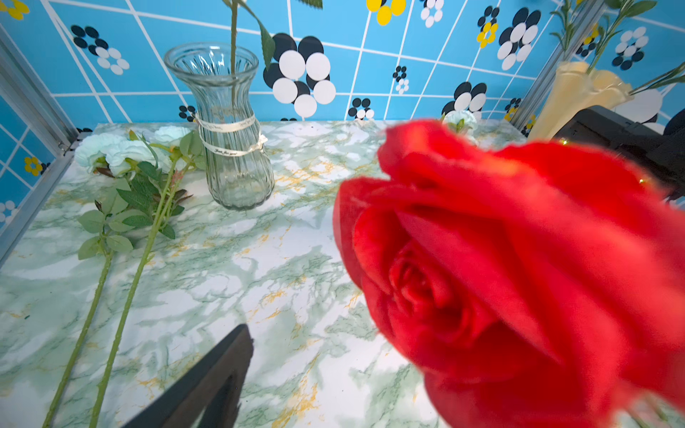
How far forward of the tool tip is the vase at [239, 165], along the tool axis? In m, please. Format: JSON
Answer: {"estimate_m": 0.280}
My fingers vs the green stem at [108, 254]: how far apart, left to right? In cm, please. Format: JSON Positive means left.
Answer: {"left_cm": 32.7}
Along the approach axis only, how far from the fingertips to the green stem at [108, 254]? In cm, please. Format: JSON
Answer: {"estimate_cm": 19.1}
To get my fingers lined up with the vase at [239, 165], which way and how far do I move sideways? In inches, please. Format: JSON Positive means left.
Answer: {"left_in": 6.8}
